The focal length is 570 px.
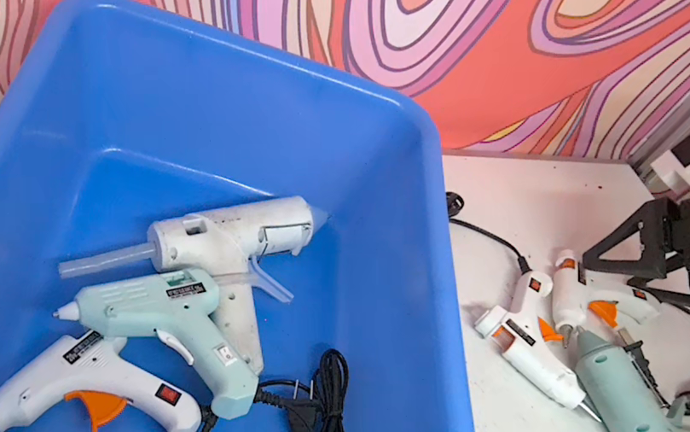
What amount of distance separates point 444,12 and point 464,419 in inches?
16.92

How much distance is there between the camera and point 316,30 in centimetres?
59.0

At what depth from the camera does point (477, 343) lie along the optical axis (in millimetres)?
542

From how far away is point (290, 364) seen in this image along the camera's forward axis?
0.44 meters

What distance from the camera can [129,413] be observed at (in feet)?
1.17

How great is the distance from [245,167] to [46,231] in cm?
18.6

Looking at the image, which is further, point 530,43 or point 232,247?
point 530,43

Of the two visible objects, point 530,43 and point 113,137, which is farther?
point 530,43

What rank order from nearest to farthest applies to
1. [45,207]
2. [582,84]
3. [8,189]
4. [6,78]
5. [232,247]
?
[8,189]
[45,207]
[232,247]
[6,78]
[582,84]

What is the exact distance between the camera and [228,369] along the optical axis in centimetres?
35.6

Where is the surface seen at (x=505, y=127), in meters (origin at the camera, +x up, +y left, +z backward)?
(0.096, -0.189, -0.781)

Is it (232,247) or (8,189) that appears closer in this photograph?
(8,189)

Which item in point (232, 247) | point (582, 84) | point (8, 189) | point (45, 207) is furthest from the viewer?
point (582, 84)

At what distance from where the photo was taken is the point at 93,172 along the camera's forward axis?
19.00 inches

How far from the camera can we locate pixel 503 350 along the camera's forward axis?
0.55 m

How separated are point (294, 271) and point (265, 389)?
0.385 ft

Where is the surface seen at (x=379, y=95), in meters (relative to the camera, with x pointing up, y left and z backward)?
(0.090, -0.023, -0.505)

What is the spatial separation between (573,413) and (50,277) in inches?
18.01

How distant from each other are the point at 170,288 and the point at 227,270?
0.07 meters

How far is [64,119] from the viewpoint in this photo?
41.7 centimetres

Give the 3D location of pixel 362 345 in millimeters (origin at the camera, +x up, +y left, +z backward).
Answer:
(-94, -11, -439)

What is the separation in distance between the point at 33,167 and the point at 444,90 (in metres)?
0.47

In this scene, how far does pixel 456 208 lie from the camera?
0.65 metres
